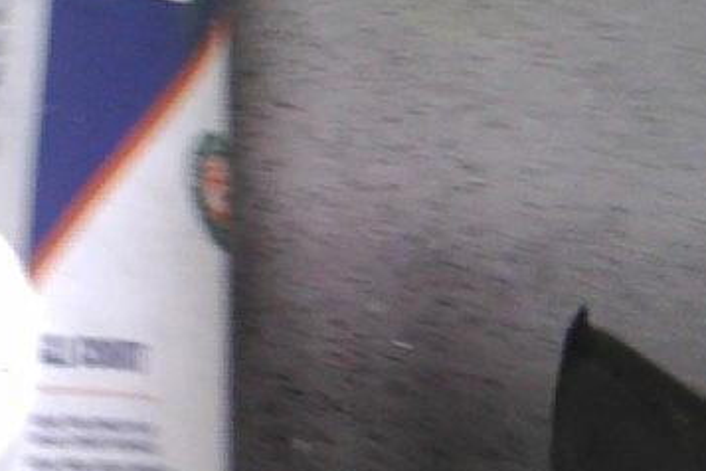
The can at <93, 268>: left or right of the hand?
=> Looks like left.
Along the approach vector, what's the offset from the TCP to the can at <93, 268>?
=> That'd be 9.4 centimeters.
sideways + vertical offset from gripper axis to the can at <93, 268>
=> Go 3.2 centimeters to the left and 3.0 centimeters down.
